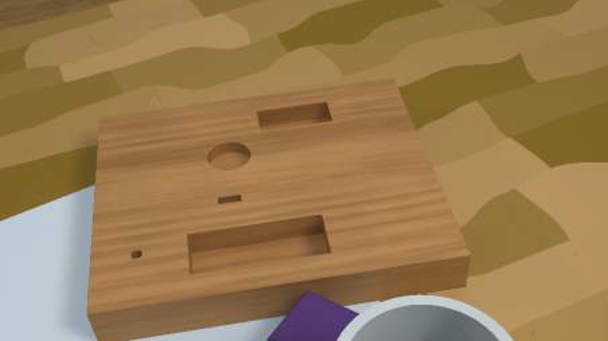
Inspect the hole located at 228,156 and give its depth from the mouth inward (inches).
0.3 inches
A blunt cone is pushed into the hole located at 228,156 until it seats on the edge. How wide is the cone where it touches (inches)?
1.0 inches
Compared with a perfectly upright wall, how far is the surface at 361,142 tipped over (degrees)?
90°
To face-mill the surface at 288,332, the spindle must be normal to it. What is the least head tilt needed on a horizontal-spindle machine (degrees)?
90°
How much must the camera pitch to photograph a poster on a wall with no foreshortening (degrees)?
40°
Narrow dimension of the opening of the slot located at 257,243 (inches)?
1.2 inches
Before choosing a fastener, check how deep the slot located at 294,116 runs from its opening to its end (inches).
0.5 inches
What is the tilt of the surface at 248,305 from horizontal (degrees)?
90°
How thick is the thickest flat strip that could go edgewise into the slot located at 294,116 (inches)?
0.8 inches
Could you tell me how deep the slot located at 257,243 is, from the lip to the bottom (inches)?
0.6 inches
